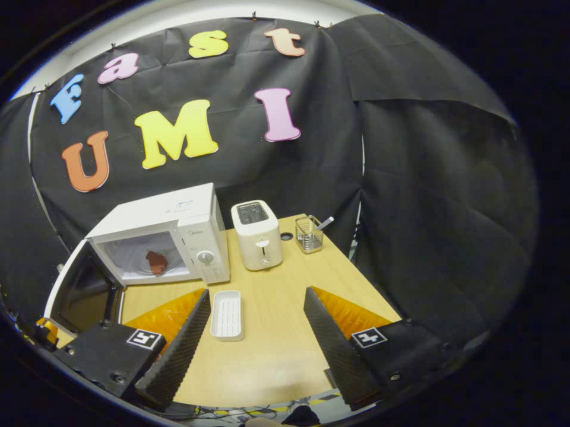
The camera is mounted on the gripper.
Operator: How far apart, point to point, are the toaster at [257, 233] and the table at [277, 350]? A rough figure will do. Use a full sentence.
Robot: A straight line from the toaster at [257, 233] to the table at [277, 350] would be 34 centimetres long.
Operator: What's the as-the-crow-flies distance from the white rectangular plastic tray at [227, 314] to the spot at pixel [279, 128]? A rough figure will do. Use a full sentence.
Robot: The estimated distance from the spot at pixel [279, 128] to the white rectangular plastic tray at [227, 314] is 84 centimetres.
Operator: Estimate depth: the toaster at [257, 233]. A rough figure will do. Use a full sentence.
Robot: In this image, the depth of the toaster at [257, 233] is roughly 49 centimetres.
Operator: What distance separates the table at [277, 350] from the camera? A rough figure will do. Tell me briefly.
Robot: The table at [277, 350] sits 30 centimetres from the camera.
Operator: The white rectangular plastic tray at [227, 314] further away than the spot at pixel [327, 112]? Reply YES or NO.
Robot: NO.
